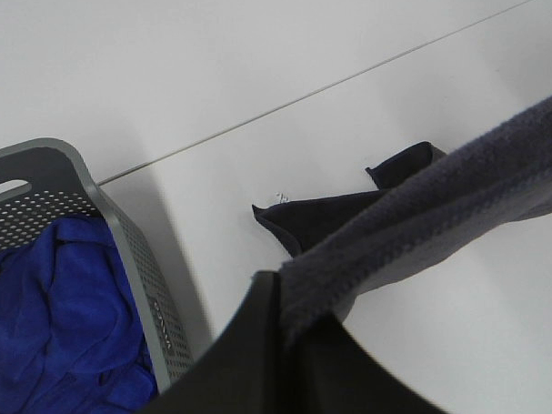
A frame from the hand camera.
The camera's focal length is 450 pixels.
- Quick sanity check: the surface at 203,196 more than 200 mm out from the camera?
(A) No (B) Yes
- B
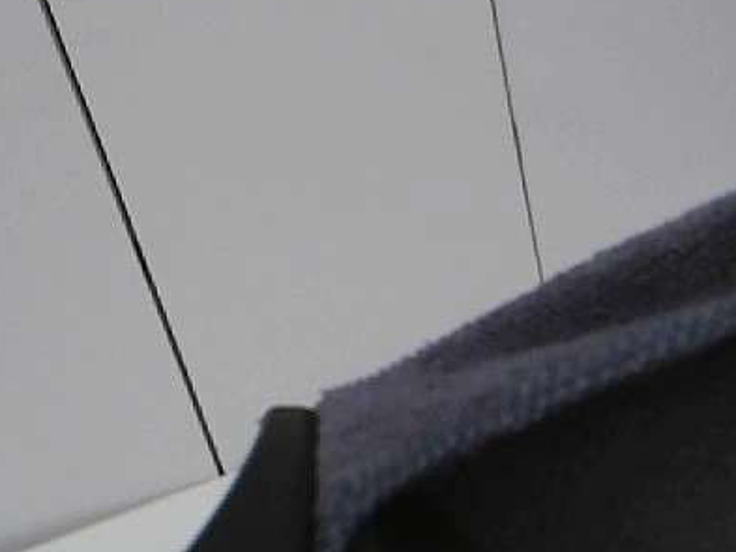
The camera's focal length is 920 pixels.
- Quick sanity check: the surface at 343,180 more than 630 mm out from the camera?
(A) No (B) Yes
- B
